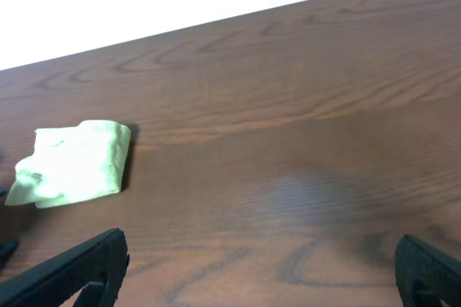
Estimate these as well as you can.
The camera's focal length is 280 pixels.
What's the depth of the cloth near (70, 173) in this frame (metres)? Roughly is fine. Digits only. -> 0.40
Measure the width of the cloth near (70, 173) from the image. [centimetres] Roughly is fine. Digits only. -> 17
